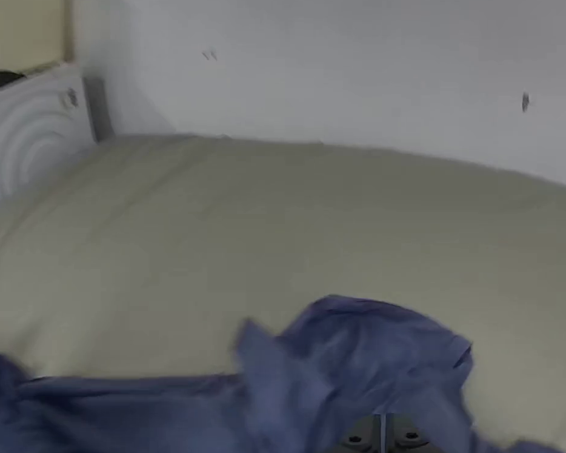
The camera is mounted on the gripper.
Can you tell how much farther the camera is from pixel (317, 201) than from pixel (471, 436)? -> Pixel (317, 201) is farther by 41.5 centimeters.
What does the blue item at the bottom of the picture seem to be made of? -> Fabric
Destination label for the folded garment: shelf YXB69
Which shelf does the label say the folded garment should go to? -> The label says it should go to shelf YXB69.
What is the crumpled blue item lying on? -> A beige, sheet-covered surface
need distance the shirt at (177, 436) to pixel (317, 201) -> It comes to 45.7 centimeters.
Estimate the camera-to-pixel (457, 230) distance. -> The depth is 50.2 centimeters.
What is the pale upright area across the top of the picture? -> It is a white wall with a few small dark marks on it.
